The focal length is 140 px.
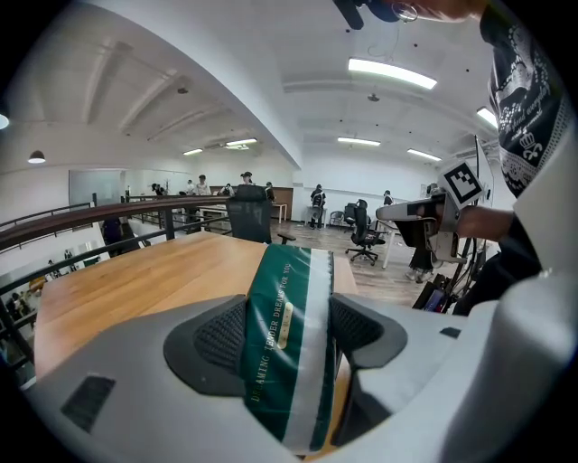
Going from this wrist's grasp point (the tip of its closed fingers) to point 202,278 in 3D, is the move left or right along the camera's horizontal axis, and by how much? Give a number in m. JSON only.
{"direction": "left", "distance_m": 0.308}

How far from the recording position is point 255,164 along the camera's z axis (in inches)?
207.06

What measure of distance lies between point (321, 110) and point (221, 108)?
272.4 cm

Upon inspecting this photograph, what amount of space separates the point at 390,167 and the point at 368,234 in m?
3.801

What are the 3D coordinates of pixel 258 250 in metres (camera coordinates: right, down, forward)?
(-0.157, 0.115, 0.702)

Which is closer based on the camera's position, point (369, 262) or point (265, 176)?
point (369, 262)

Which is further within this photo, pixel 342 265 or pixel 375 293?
pixel 375 293

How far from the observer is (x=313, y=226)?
16.312 feet

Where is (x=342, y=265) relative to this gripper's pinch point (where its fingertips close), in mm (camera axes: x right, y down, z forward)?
(252, 121, 509)

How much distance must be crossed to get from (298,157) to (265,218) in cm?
353.7

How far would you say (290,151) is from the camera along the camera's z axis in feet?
10.706

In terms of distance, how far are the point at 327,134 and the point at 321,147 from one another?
0.704 meters

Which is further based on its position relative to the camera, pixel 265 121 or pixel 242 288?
pixel 265 121

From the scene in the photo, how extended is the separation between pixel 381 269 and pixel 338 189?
11.632 ft

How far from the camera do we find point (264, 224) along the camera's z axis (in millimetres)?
1474

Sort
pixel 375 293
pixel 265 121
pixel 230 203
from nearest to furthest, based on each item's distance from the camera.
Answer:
pixel 230 203
pixel 375 293
pixel 265 121

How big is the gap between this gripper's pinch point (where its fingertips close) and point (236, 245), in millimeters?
698

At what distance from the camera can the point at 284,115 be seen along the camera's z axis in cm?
253.8

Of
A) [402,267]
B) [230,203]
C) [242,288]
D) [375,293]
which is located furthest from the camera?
[402,267]

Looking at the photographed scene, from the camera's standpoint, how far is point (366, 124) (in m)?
3.080

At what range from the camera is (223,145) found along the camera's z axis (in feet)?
13.565

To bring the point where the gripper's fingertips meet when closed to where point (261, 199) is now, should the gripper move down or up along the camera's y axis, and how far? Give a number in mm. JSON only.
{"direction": "up", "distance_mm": 376}

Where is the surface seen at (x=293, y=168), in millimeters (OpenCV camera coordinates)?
(176, -2388, 5121)

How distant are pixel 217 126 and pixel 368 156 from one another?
5.483 m

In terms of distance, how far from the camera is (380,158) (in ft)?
13.644

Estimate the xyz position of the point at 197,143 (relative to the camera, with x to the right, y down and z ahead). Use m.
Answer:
(-4.011, -3.776, 4.757)

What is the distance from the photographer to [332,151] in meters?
4.552
